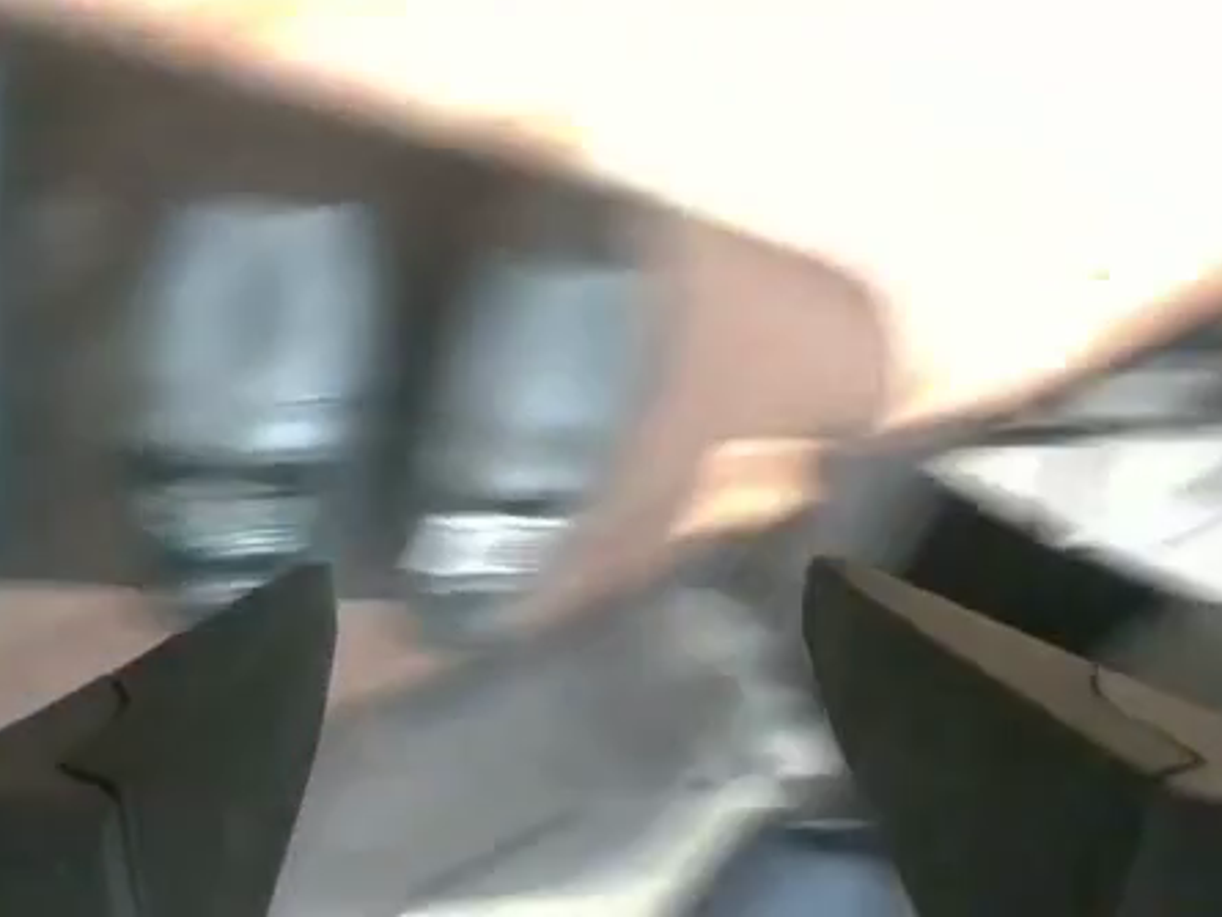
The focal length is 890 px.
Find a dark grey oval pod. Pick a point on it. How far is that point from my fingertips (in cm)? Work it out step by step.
Where the fingertips would meet: at (584, 588), depth ≈ 11.0 cm
Dark grey oval pod: at (254, 311), depth ≈ 18.5 cm
Forward = object depth - fingertip depth = 18.5 - 11.0 = 7.5 cm
Right of the fingertips ≈ -6.2 cm
Down from the fingertips ≈ -4.4 cm
Straight-line distance = sqrt(forward^2 + right^2 + down^2) = sqrt(7.5^2 + (-6.2)^2 + (-4.4)^2) = 10.7 cm
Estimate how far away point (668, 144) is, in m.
0.205
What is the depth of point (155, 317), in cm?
18.0
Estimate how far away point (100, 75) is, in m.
0.158
